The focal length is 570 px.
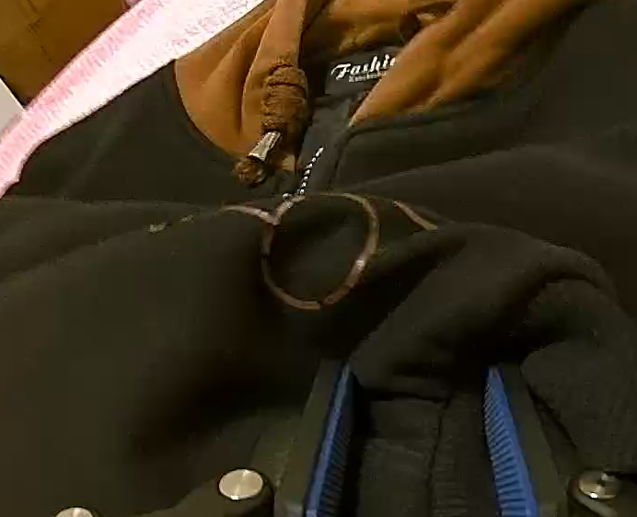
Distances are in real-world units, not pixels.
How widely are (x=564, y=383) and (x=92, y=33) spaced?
5.416 ft

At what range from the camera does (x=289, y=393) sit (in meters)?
0.125

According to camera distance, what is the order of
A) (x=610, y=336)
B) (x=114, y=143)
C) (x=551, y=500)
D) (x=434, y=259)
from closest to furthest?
(x=551, y=500), (x=610, y=336), (x=434, y=259), (x=114, y=143)

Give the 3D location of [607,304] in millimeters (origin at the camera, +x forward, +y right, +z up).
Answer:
(97, 54, -9)

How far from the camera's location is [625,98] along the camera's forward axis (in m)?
0.148

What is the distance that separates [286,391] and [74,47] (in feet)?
5.134

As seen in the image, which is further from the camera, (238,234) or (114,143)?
(114,143)

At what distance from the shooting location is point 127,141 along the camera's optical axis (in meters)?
0.244

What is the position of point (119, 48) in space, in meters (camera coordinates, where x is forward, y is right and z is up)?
(0.415, -0.166, 0.164)

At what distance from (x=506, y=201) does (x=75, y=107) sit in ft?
1.099

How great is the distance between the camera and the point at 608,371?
3.49 inches

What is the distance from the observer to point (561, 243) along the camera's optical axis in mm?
120

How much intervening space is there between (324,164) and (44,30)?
1.456 m

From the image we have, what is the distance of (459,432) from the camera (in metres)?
0.100

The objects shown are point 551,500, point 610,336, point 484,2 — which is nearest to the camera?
point 551,500

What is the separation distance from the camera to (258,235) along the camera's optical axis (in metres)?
0.128

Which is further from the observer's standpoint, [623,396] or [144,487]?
[144,487]

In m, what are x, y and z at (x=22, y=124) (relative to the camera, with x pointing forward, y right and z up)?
(0.409, -0.247, 0.103)

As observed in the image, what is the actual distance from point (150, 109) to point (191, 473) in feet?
0.599

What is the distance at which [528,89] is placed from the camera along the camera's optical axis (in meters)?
0.171

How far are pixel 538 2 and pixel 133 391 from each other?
0.175 metres

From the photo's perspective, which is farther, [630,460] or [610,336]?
[610,336]

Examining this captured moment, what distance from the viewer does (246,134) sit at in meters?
0.228
